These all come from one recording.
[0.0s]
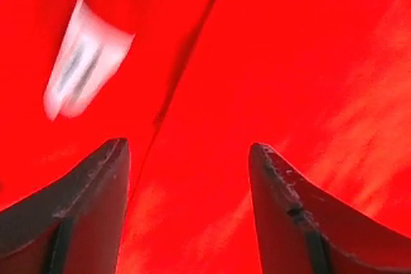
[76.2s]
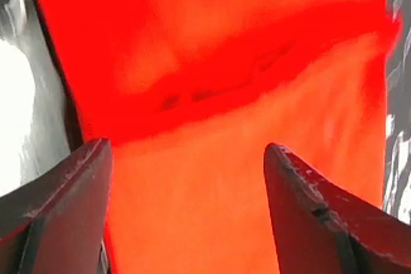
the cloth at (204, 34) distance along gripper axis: 10.8 cm
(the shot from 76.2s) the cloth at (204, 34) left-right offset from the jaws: right by 0.7 cm
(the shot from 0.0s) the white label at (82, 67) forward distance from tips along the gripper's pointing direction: 0.8 cm
